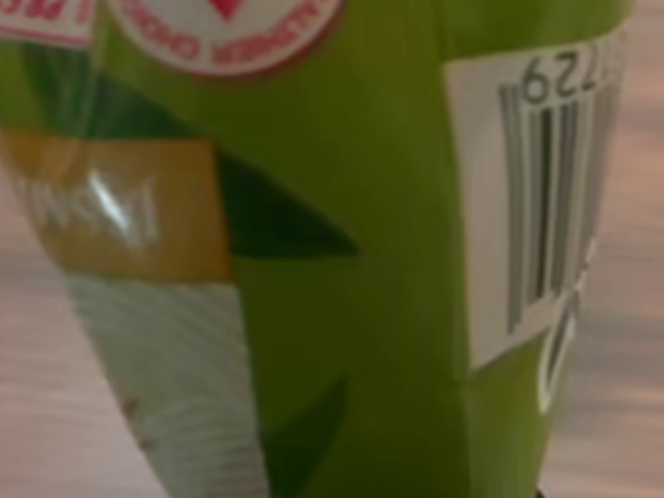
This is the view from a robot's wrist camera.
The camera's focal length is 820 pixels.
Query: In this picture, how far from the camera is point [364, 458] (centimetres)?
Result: 6.4 cm
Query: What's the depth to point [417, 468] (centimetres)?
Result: 6.5 cm
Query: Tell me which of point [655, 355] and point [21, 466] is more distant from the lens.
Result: point [21, 466]
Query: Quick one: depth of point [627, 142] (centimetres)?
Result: 11.3 cm
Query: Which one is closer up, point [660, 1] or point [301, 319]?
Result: point [301, 319]
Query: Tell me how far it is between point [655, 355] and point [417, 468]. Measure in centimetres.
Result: 7.8 cm
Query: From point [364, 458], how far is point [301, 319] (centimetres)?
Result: 1.2 cm
